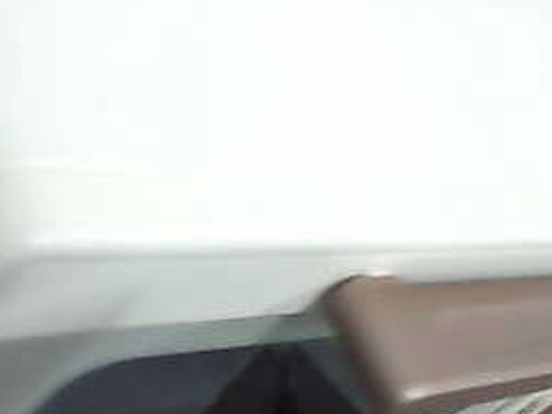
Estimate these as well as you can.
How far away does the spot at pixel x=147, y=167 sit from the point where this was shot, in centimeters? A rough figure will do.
~15 cm
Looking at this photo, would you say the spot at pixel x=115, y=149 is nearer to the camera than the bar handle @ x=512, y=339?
Yes
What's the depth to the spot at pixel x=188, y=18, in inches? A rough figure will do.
~7 in
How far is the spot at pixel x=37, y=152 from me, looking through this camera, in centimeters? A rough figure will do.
~14 cm
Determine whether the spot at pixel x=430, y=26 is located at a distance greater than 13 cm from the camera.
Yes
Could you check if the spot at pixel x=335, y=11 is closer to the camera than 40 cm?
Yes
